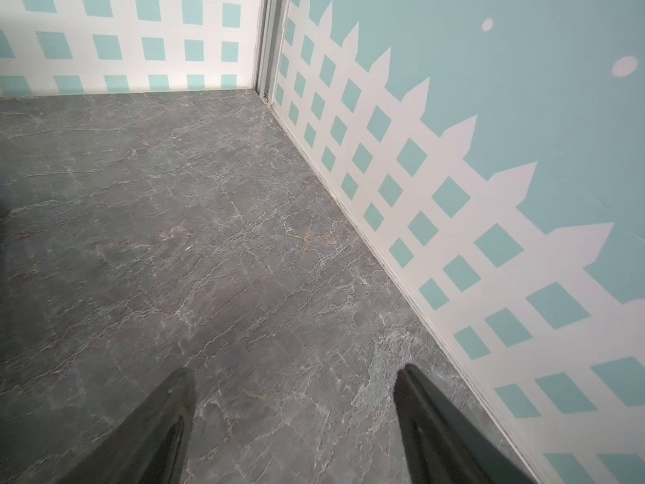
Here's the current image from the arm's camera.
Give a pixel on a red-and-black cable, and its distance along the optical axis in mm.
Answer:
I can't answer that: there isn't a red-and-black cable in the photo.
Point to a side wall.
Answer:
[501, 167]
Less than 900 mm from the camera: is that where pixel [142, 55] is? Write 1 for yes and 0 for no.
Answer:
1
